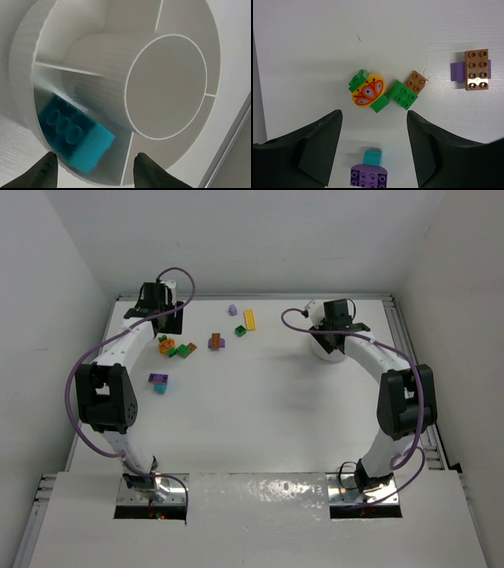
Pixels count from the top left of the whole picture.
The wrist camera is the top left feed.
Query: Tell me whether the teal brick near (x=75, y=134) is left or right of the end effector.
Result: left
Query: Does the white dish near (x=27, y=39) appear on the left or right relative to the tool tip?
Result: left
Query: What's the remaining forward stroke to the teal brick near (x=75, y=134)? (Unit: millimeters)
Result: about 36 mm
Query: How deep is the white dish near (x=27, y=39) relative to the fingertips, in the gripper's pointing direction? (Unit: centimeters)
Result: about 5.8 cm
